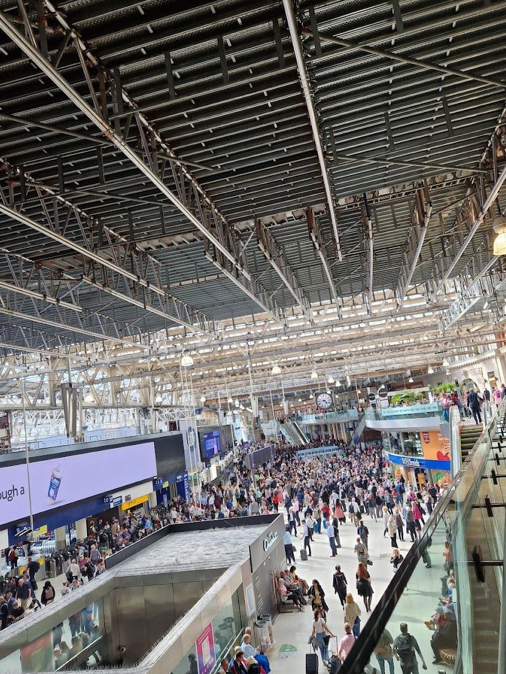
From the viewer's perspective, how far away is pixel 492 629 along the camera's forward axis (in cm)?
333

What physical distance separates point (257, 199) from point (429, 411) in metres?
18.0

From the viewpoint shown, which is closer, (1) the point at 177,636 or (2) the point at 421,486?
(1) the point at 177,636

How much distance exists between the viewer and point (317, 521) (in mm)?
22338

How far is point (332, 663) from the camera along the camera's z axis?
32.2ft

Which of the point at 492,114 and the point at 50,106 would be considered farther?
the point at 492,114

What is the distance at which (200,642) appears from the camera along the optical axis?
1022cm

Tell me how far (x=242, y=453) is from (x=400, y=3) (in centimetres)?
4655

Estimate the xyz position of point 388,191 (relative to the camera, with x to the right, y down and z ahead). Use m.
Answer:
(3.56, -3.80, 13.92)

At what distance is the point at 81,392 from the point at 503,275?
1732cm

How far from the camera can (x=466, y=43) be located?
7.83 metres

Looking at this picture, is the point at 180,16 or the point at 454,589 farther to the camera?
the point at 180,16

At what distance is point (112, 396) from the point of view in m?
33.3

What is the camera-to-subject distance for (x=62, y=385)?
64.1 ft

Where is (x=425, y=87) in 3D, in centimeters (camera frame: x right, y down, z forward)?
(288, -416, 891)

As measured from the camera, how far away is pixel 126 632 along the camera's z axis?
549 inches

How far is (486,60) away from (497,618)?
820 centimetres

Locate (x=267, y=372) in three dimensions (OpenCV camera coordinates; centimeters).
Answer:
(134, 334, 4928)

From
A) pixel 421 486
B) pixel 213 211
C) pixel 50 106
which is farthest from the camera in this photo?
pixel 421 486

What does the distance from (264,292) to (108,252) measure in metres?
6.55

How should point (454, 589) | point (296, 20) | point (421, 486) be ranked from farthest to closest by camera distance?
point (421, 486) > point (296, 20) > point (454, 589)

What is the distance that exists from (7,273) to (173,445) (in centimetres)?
1720

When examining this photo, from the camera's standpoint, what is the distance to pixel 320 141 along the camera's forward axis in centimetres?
873
